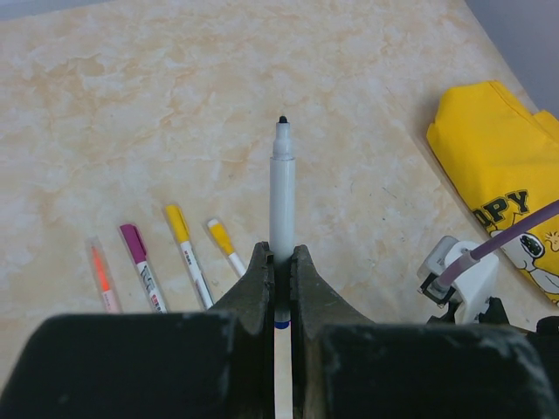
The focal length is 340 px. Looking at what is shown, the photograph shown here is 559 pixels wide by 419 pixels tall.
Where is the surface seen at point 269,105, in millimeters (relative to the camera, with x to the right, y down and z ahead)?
(-19, -135, 437)

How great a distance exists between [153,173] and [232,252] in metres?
0.123

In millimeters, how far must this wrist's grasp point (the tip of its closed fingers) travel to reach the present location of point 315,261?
254

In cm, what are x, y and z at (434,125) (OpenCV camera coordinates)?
(20.5, -11.6, 46.3)

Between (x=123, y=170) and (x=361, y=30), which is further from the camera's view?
(x=361, y=30)

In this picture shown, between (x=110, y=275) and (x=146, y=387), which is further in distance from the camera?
(x=110, y=275)

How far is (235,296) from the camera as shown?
0.090 metres

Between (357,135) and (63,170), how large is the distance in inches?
13.86

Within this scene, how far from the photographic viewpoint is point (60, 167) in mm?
345

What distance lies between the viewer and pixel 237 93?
1.406 ft

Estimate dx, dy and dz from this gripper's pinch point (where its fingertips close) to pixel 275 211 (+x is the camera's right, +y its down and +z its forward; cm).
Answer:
(-0.4, -1.9, -2.6)

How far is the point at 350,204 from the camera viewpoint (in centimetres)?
43.1

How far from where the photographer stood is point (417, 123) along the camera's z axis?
50.2 cm

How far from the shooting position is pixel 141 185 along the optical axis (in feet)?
1.193

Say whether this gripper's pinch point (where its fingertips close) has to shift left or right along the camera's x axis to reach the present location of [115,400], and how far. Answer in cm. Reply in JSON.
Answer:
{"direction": "left", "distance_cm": 1.6}

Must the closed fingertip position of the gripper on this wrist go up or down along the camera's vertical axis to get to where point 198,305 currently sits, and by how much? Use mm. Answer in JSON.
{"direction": "down", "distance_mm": 79}

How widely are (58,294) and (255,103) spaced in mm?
300

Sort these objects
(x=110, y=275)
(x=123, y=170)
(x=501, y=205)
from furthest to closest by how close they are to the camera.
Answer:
(x=501, y=205)
(x=123, y=170)
(x=110, y=275)

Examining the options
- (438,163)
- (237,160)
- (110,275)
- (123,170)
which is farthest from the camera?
(438,163)

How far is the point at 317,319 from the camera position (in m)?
0.074

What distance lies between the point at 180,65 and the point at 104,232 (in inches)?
8.72

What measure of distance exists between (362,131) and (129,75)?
30.0cm

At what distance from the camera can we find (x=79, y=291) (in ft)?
1.051

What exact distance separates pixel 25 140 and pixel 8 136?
1.5 centimetres

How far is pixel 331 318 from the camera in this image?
7.6 centimetres

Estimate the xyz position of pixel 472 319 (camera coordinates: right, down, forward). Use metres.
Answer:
(0.160, 0.093, 0.287)

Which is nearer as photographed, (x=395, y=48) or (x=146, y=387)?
(x=146, y=387)
